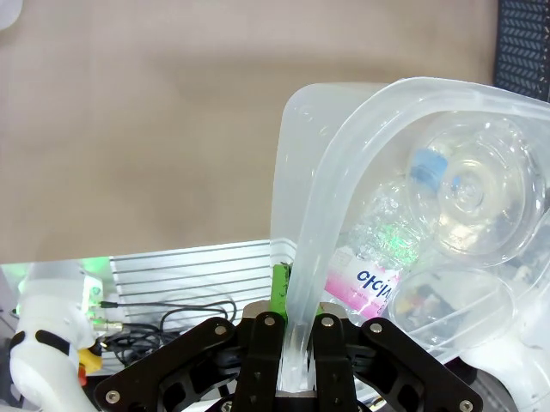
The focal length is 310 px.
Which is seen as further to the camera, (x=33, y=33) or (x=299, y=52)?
(x=299, y=52)

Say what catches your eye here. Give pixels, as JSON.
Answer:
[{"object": "pink-labelled bottle", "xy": [369, 276]}]

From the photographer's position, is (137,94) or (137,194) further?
(137,194)

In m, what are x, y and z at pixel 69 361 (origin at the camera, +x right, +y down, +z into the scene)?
(-0.293, 0.215, 0.336)

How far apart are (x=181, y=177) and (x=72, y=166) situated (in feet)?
0.423

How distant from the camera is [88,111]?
0.271 meters

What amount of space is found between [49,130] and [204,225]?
22.2 centimetres

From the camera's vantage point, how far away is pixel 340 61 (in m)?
0.340

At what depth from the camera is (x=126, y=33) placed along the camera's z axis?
0.248 metres

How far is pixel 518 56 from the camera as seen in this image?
1.173ft

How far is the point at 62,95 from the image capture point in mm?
252

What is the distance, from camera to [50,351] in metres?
0.317

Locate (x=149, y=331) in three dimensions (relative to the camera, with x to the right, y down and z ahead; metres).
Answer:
(-0.272, 0.264, 0.606)

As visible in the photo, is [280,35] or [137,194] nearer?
[280,35]

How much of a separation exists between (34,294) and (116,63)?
1.265 ft

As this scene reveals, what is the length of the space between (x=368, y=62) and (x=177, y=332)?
2.143ft

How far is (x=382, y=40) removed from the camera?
1.124 feet

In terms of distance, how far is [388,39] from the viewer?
1.130 feet
